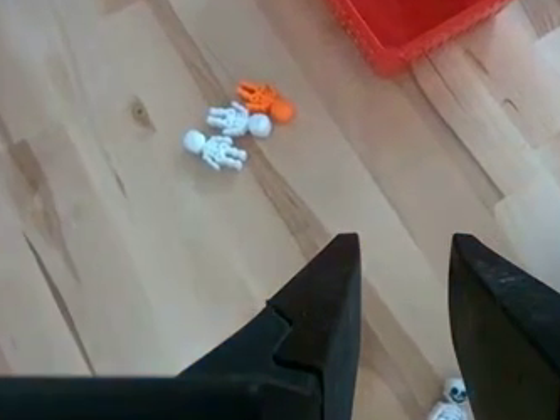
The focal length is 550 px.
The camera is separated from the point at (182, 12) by 13.3 in.
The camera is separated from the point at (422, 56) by 12.4 in.
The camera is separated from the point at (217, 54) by 12.9 in.
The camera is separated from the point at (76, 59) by 13.3 in.
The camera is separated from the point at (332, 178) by 12.0 in.
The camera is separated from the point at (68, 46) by 13.4 in.
